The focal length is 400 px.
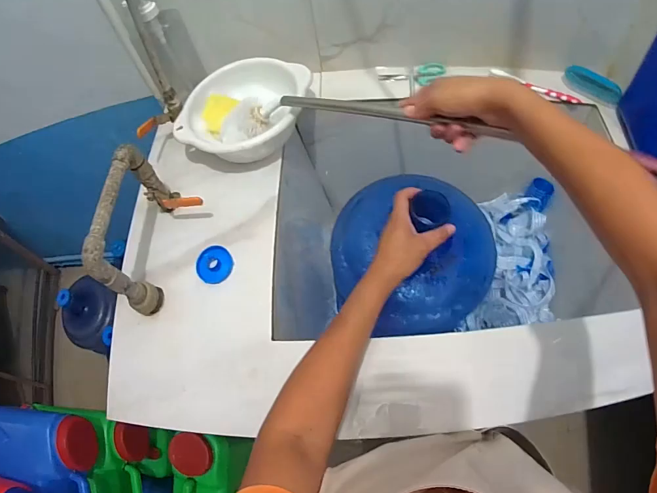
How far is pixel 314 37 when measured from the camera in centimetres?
64.4

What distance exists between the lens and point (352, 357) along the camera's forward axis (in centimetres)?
41.7

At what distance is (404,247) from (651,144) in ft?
1.495

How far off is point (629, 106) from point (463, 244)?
0.421 metres

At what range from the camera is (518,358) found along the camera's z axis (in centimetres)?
47.2

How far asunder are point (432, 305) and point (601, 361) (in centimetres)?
25.8

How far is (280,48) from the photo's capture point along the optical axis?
2.165 ft

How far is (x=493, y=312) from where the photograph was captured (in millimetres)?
845

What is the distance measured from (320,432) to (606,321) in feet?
1.398

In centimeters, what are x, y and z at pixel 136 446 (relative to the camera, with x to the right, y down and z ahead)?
(-48.9, 48.6, 82.7)

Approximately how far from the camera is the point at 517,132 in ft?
1.044

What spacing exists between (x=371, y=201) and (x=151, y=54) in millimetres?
418

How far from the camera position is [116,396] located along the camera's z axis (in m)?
0.504

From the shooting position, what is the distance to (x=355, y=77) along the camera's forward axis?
0.702 m

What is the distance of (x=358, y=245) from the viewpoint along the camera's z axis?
1.908 ft

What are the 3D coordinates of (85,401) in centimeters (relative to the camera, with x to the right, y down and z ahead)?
(-107.8, 66.0, 142.8)

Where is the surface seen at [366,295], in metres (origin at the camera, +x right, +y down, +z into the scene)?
(0.043, 0.055, 0.451)
